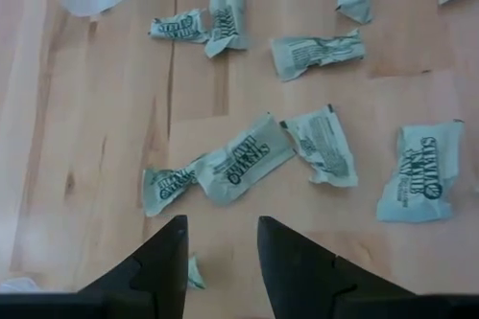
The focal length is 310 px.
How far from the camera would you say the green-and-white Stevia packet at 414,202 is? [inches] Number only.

6.2

